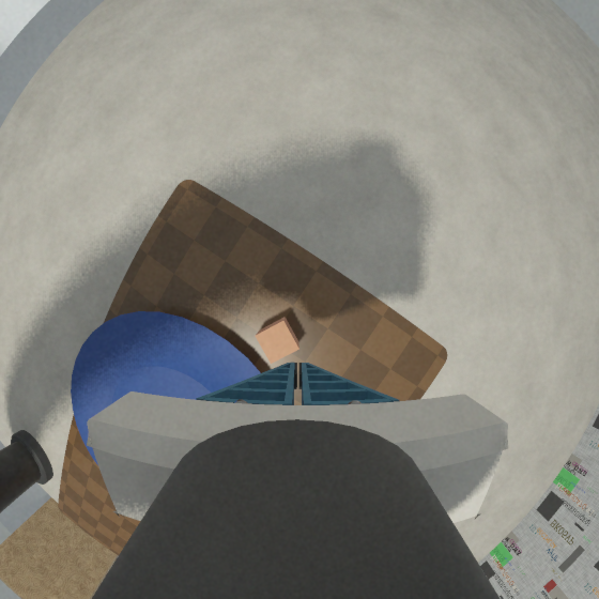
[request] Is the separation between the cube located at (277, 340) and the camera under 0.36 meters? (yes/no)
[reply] Yes
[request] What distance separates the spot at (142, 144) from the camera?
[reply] I'd say 0.216 meters.
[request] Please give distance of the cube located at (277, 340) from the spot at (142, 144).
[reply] About 0.234 meters apart.
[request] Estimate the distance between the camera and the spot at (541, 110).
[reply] Roughly 0.216 meters.
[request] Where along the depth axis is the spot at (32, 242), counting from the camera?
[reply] Depth: 0.219 meters.
